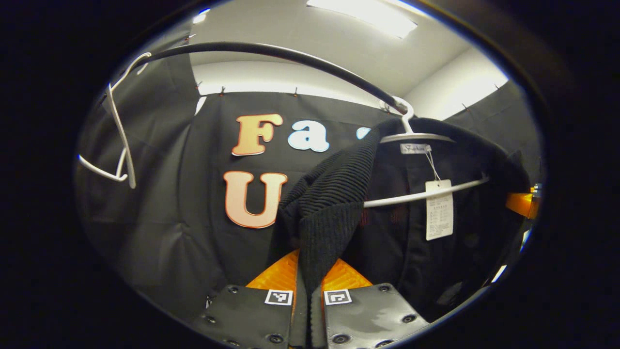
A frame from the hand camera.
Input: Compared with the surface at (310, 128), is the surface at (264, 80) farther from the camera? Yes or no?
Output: Yes.
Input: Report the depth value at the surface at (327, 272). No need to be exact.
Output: 9 centimeters.
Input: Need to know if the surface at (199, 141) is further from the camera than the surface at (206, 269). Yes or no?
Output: Yes.
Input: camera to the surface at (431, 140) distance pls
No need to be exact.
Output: 17 centimeters.
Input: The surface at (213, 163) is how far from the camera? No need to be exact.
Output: 74 centimeters.
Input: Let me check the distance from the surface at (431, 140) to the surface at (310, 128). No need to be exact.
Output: 75 centimeters.
